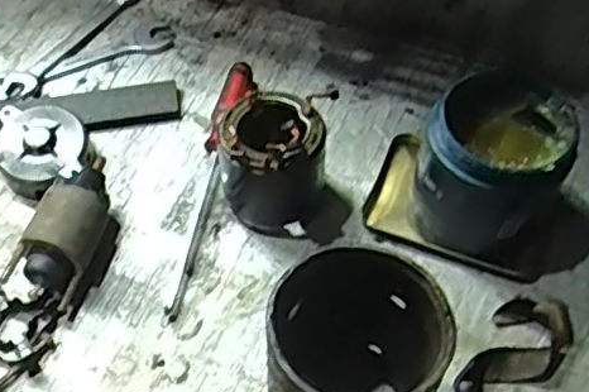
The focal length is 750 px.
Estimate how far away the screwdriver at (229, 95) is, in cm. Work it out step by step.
Opposite edges: (251, 66), (164, 314)
Actual span across the view: about 20.1 cm
Span in pixels = sqrt((251 - 164)^2 + (314 - 66)^2) = 263 px
Distance = focal length * actual span / span in pixels = 750 * 20.1 / 263 = 57.3 cm
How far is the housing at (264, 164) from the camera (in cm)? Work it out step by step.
Opposite edges: (270, 91), (270, 236)
Actual span across the view: about 10.3 cm
Span in pixels = 236 - 91 = 145 px
Distance = focal length * actual span / span in pixels = 750 * 10.3 / 145 = 53.3 cm
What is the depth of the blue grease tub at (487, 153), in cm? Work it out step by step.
Opposite edges: (488, 71), (488, 253)
Actual span across the view: about 12.3 cm
Span in pixels = 253 - 71 = 182 px
Distance = focal length * actual span / span in pixels = 750 * 12.3 / 182 = 50.7 cm
